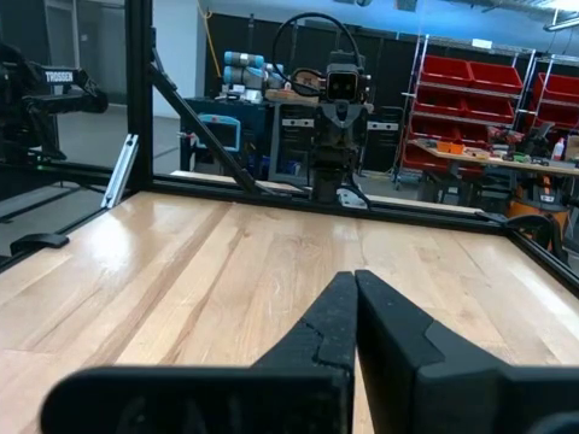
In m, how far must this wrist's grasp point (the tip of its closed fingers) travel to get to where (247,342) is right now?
0.287

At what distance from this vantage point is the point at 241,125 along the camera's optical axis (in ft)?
9.157

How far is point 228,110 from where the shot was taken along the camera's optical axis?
277.7cm

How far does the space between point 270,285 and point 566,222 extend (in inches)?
131.64

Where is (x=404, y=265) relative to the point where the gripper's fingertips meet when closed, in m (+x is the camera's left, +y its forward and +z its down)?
(-0.155, 0.466, 0.054)

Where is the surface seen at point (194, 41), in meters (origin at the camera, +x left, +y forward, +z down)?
(1.048, 4.412, -1.956)

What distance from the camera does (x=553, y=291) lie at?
1.768 ft

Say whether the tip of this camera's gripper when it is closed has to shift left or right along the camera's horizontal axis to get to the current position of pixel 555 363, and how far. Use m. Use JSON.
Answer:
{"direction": "right", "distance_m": 0.257}

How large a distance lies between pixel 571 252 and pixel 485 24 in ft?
7.992

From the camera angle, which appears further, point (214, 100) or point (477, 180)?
point (477, 180)

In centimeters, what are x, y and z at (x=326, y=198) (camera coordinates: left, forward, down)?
(-7.3, 76.0, -3.7)

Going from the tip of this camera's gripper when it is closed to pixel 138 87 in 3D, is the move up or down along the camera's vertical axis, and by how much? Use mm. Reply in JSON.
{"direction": "up", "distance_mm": 248}

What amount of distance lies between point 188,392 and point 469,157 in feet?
10.877

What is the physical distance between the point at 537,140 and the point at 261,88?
2.352 metres

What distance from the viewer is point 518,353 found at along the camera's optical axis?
1.291ft

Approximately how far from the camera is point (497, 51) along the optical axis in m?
3.776

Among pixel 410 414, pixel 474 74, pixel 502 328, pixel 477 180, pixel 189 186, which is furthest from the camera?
pixel 474 74

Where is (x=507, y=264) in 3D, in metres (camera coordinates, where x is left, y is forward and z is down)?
(-0.357, 0.618, 0.078)

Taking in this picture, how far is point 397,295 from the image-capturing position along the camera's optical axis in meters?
0.086

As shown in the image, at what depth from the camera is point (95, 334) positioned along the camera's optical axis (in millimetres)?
364

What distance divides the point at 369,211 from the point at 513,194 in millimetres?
2831

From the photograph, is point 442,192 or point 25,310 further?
point 442,192

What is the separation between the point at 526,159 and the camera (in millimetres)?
3049

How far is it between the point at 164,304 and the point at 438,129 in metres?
3.809

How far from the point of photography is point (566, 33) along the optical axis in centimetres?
378.6

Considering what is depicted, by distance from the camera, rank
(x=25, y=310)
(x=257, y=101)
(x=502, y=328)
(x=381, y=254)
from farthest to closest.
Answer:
(x=257, y=101) > (x=381, y=254) > (x=502, y=328) > (x=25, y=310)

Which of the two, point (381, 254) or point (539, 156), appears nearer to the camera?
point (381, 254)
